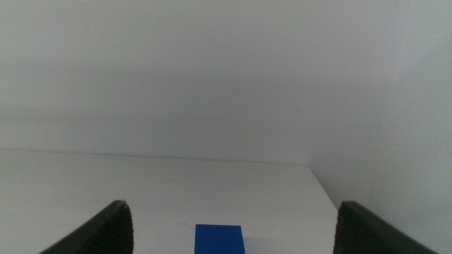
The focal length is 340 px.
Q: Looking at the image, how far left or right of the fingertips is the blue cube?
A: Looks like 0.3 inches left.
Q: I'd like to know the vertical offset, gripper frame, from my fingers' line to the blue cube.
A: It's 6.0 inches down.
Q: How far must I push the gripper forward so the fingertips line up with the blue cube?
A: The blue cube is 7.0 inches ahead.
